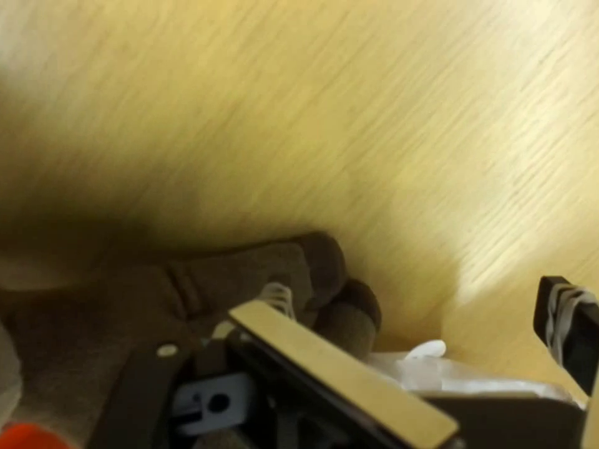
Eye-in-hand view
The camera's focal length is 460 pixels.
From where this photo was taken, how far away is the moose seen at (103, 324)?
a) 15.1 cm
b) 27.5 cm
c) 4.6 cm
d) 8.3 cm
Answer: a) 15.1 cm
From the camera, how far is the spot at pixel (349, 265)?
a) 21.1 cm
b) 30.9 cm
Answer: a) 21.1 cm
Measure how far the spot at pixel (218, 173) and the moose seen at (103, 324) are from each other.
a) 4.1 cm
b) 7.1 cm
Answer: b) 7.1 cm
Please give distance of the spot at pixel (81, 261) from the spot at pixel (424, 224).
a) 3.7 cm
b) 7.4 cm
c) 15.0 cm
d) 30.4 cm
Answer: c) 15.0 cm
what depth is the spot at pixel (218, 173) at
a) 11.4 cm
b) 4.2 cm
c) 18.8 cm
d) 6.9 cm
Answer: c) 18.8 cm
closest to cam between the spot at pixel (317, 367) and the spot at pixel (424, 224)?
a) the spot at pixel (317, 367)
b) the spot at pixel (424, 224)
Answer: a) the spot at pixel (317, 367)
